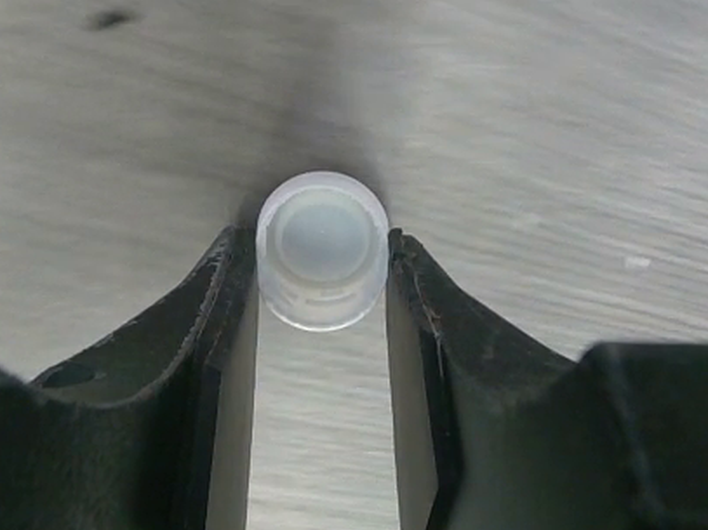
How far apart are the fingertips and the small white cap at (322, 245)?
0.1 centimetres.
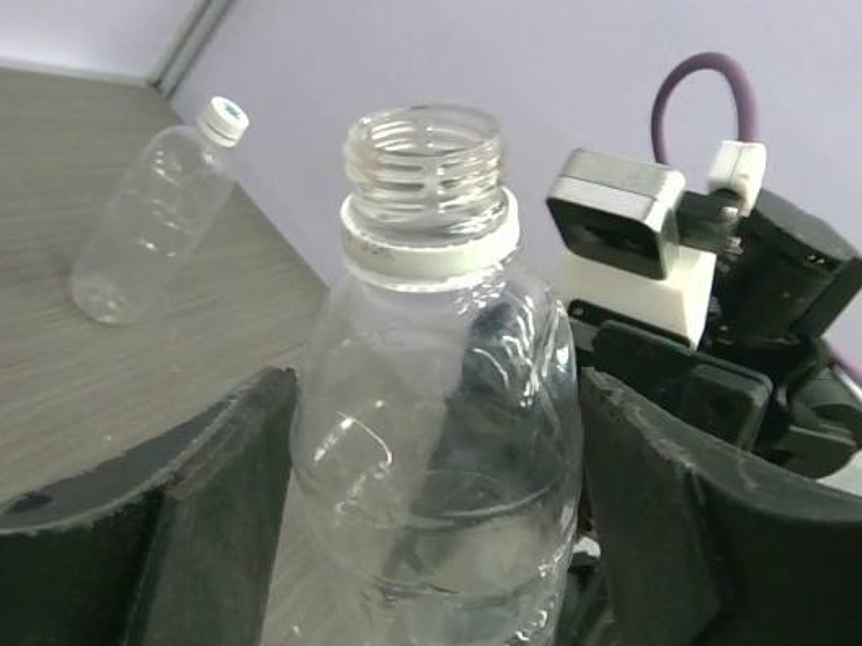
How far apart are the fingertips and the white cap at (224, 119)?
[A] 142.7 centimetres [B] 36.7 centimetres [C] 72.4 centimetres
B
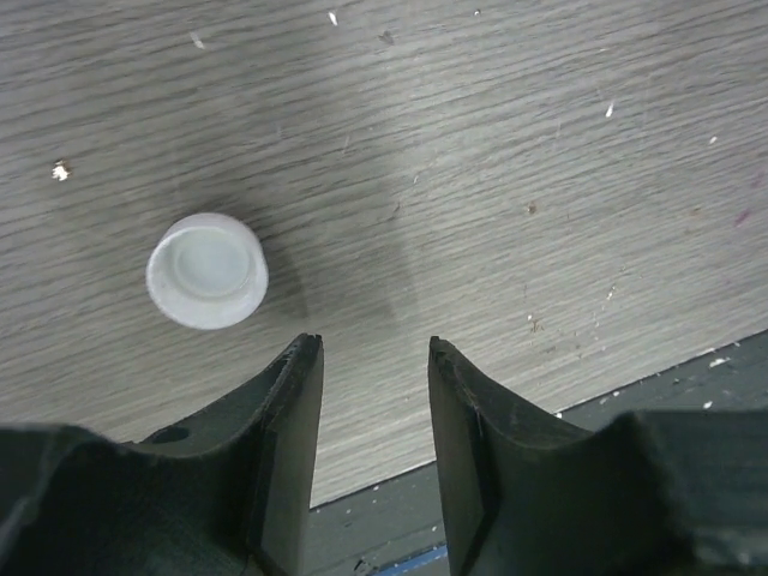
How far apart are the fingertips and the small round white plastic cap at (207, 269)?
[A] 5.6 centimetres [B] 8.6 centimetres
A
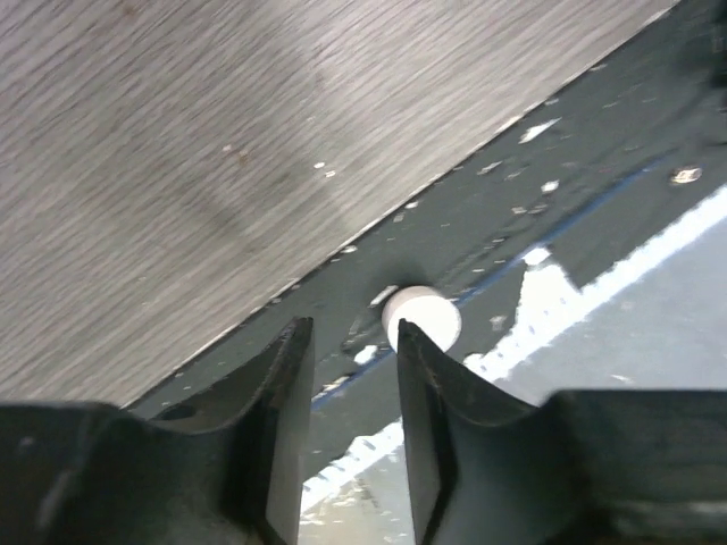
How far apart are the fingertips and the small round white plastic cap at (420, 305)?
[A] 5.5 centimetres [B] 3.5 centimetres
A
